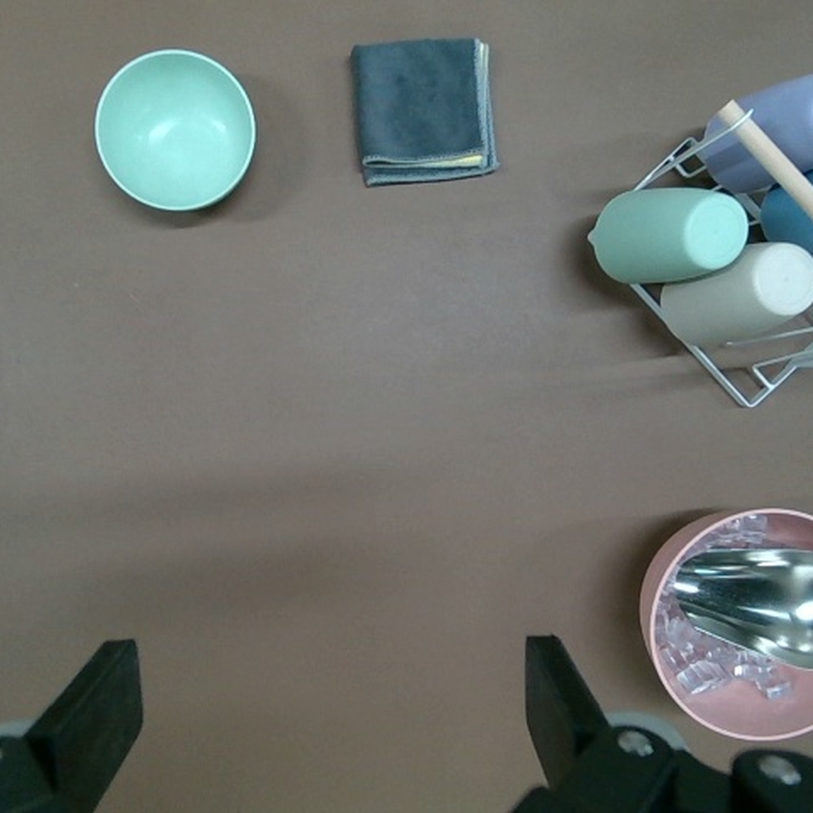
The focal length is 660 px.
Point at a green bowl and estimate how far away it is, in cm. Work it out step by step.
Pixel: (173, 114)
Endpoints: (175, 49), (175, 209)
Apparent size = 209 - 49 = 160 px
True size: about 13.2 cm
Depth = focal length * true size / apparent size = 660 * 13.2 / 160 = 54.5 cm
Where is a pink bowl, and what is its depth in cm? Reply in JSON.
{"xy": [734, 710], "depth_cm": 57.2}
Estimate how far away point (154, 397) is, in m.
0.613
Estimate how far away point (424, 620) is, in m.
0.626
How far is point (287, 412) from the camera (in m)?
0.615
